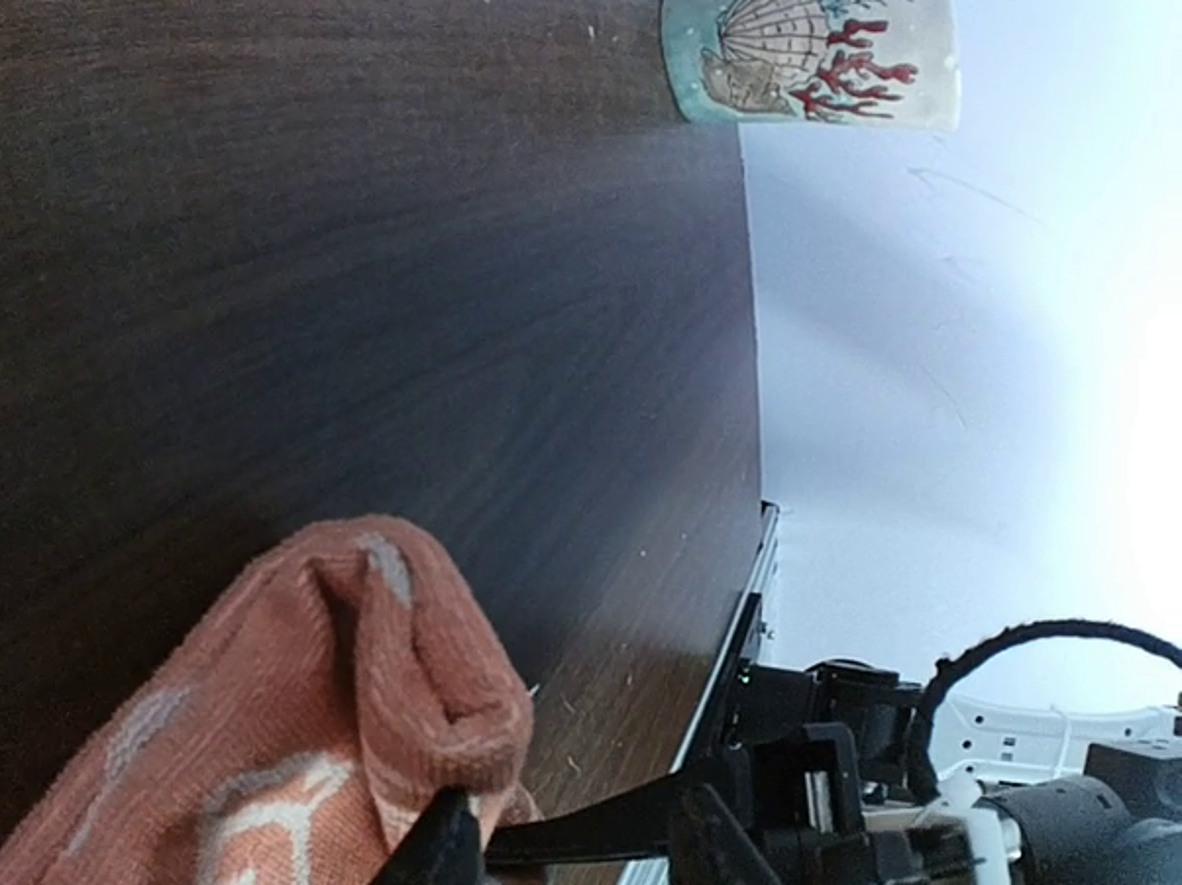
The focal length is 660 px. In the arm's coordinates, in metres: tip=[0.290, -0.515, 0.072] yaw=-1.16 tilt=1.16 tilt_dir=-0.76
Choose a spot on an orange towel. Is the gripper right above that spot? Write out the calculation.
Orange towel: pixel (346, 687)
Spot straight below the gripper: (360, 746)
Gap right in the image: about -0.002 m
Gap up in the image: about 0.013 m
Image right, in the arm's axes = (cos(yaw), sin(yaw)) = (cos(-1.16), sin(-1.16)) = (0.399, -0.917)
Image up, in the arm's axes = (-sin(yaw), cos(yaw)) = (0.917, 0.399)
Move = gap right * image right + gap up * image up = -0.002 * (0.399, -0.917) + 0.013 * (0.917, 0.399) = (0.011, 0.007) m
Target = tip + move = (0.290, -0.515) + (0.011, 0.007) = (0.301, -0.508) m
Distance to move = sqrt(0.011^2 + 0.007^2) = 0.013 m
Lined up (within 0.02 m)? 0.013 < 0.02, so yes
